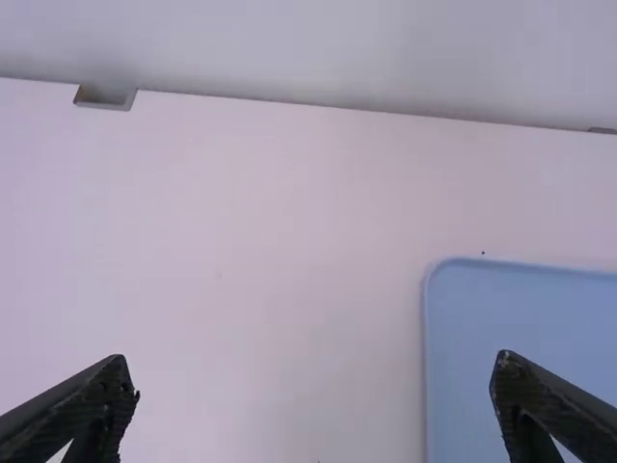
> Along the approach direction, how far is the blue tray at 549,313 past the fingertips? Answer in centimetres. Just the number.
20.6
> Work out how far left or right the blue tray at 549,313 is from the claw. Answer in centimetres. Just the number. Positive means right.
21.6
